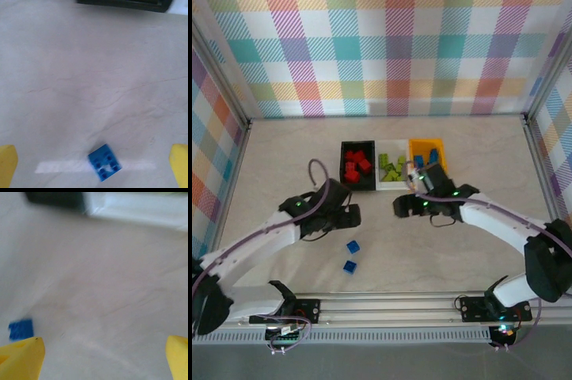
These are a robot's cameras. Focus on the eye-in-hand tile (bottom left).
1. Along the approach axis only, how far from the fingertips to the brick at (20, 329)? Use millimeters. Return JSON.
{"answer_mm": 119}
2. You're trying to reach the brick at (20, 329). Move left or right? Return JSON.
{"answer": "left"}
